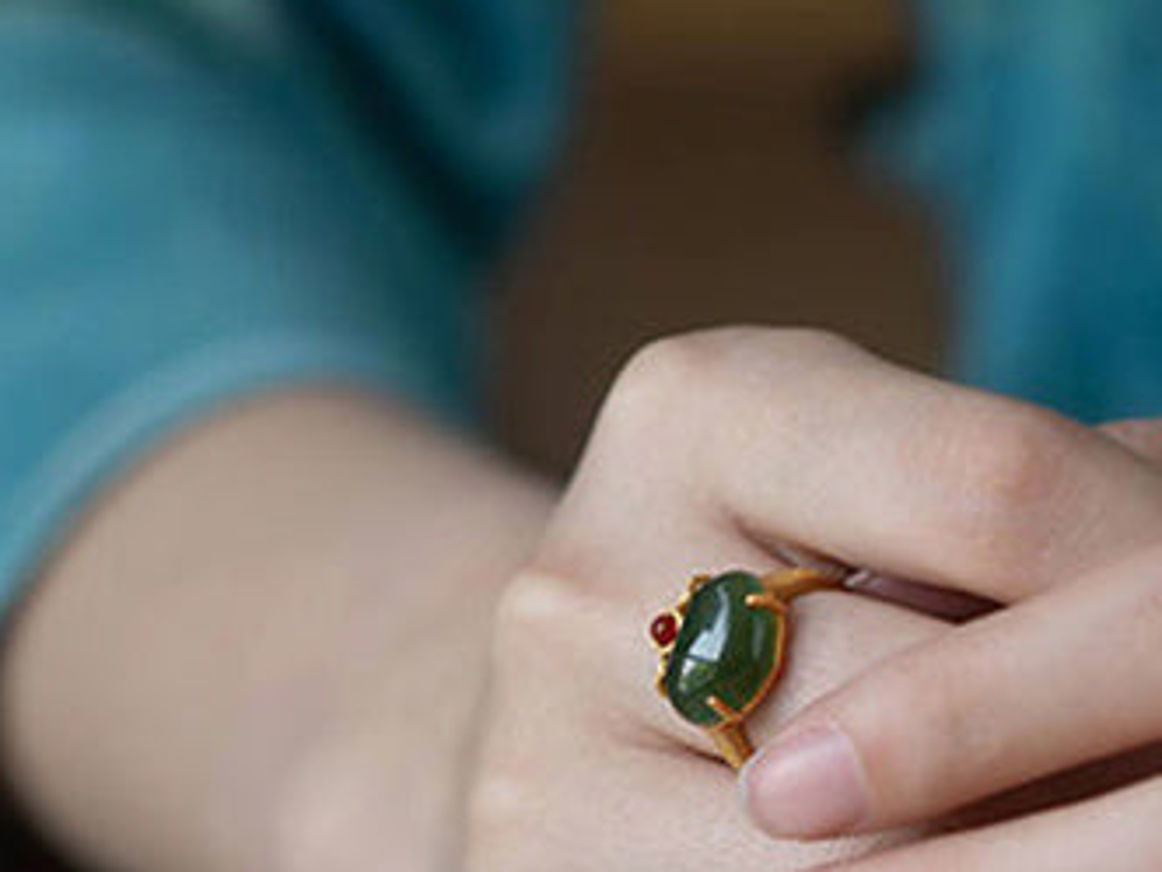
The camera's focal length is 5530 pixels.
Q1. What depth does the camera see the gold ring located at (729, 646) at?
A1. 476 mm

